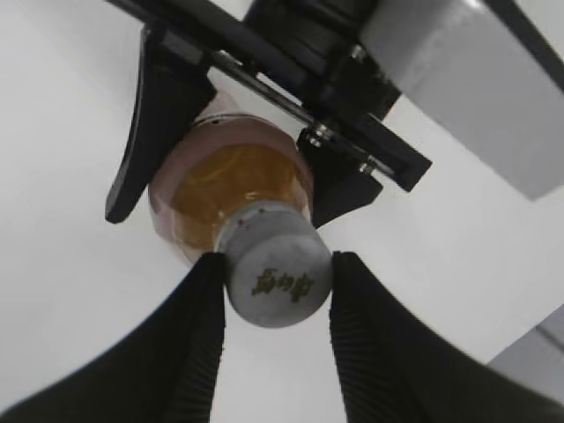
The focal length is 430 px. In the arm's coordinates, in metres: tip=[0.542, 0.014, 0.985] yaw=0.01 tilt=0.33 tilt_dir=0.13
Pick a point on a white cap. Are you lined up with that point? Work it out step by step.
White cap: at (278, 274)
Going straight down, the gripper lands at: (279, 286)
Error right in the image ≈ -0.003 m
Error up in the image ≈ 0.008 m
Image right, in the arm's axes = (cos(yaw), sin(yaw)) = (cos(0.01), sin(0.01)) = (1.000, 0.010)
Image up, in the arm's axes = (-sin(yaw), cos(yaw)) = (-0.010, 1.000)
Move = error right * image right + error up * image up = -0.003 * (1.000, 0.010) + 0.008 * (-0.010, 1.000) = (-0.003, 0.008) m
Target = tip + move = (0.542, 0.014) + (-0.003, 0.008) = (0.539, 0.022) m
Length of the move = sqrt((-0.003)^2 + 0.008^2) = 0.009 m
Lined up (within 0.02 m)? 0.009 < 0.02, so yes
